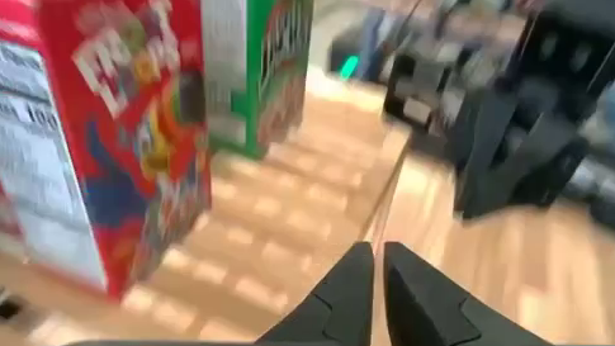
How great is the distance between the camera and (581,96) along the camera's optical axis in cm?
22.5

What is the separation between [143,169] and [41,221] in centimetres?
4.3

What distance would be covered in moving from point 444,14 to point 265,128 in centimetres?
144.4

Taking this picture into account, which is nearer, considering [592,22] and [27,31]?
[27,31]

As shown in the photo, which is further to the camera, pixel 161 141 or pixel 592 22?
pixel 592 22

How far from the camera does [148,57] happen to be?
151 millimetres

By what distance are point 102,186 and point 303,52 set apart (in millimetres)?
170

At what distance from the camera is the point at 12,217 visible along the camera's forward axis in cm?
18.1

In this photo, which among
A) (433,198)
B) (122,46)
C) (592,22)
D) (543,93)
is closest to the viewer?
(122,46)

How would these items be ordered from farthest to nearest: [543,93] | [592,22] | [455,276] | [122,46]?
[455,276], [543,93], [592,22], [122,46]

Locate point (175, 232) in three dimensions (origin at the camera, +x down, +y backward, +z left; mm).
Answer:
(29, -203, 63)

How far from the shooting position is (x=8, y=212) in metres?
0.180

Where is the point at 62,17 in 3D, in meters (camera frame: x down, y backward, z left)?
(-0.041, -0.116, 0.064)

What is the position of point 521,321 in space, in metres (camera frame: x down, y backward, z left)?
(0.149, -0.386, -0.215)

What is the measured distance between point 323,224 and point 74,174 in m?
0.126

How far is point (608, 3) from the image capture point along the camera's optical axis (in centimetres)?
20.5

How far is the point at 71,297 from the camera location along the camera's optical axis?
0.176m

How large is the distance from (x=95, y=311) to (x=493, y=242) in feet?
1.445

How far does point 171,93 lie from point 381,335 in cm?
29.2

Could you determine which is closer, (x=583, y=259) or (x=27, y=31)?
(x=27, y=31)

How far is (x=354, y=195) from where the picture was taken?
0.827ft

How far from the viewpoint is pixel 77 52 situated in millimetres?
123

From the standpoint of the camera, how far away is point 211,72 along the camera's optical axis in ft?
0.786
